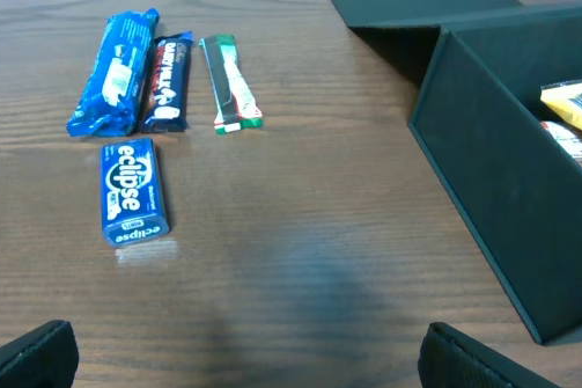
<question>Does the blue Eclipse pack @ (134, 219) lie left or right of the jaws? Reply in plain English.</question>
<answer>To grasp the blue Eclipse pack @ (134, 219), the jaws have to slide left.</answer>
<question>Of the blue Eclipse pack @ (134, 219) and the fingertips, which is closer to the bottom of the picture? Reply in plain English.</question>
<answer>The fingertips are closer to the bottom edge than the blue Eclipse pack @ (134, 219).</answer>
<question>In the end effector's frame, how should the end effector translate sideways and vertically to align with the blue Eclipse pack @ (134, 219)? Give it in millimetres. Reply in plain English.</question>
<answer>In the gripper frame, pointing the fingers straight at the blue Eclipse pack @ (134, 219) calls for a shift of 68 mm to the left and 36 mm down.</answer>
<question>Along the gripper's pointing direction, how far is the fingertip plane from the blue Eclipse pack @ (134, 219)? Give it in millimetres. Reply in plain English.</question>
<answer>Depth-wise, along the approach, the blue Eclipse pack @ (134, 219) lies in front of the fingers by 136 mm.</answer>
